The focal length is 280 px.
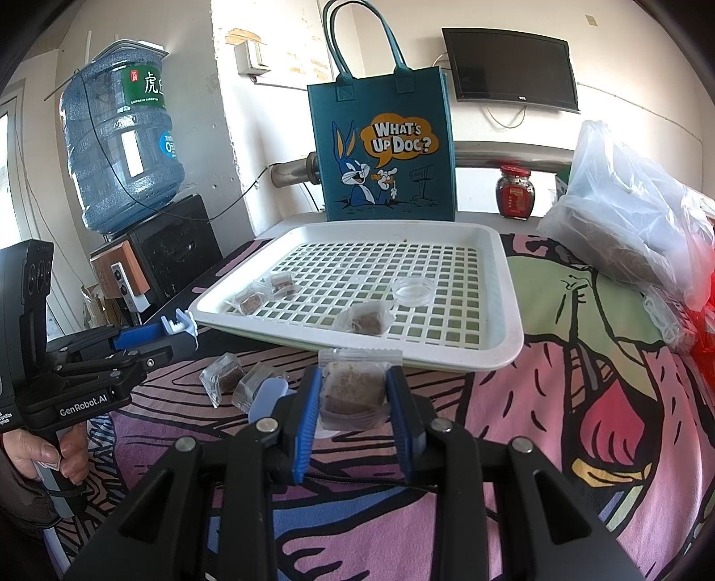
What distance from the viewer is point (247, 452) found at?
2.47 inches

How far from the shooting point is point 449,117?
0.36m

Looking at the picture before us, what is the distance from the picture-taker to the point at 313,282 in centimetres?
32.0

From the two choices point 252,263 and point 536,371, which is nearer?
point 536,371

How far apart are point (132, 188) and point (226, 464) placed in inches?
20.38

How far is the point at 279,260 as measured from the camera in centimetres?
39.0

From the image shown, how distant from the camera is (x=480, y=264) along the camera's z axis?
29.6cm

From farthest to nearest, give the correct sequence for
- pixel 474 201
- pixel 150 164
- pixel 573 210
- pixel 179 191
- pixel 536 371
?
pixel 474 201
pixel 179 191
pixel 150 164
pixel 573 210
pixel 536 371

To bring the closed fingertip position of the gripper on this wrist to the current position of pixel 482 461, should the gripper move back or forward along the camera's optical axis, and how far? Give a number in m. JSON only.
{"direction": "back", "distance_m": 0.066}

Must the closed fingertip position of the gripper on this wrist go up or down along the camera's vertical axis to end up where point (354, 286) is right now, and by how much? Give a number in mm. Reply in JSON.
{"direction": "up", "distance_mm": 53}

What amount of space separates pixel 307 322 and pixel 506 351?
0.17m

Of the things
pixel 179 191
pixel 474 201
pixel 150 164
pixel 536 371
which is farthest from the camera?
pixel 474 201

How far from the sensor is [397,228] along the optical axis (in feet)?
1.23

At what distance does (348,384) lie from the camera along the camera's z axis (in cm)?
11.5

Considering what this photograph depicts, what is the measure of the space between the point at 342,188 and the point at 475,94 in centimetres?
120.4

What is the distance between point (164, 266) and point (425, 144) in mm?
529

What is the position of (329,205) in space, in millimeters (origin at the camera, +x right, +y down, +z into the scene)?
(-50, -194, 528)

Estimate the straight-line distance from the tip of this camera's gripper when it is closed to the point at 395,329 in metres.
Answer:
0.10

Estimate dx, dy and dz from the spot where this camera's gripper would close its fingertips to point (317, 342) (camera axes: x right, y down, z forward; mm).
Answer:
(-27, -9, 59)

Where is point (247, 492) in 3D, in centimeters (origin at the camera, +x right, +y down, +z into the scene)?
(-2.5, 4.4, 4.8)

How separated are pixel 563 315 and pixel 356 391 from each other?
227 millimetres

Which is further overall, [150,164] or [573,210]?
[150,164]

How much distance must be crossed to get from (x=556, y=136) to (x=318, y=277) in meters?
1.66

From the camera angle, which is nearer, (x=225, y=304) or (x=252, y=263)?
(x=225, y=304)

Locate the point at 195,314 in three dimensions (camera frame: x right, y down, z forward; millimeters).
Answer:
(-165, 13, 251)

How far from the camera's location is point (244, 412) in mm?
187

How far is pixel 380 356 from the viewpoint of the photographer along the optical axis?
12.4 centimetres
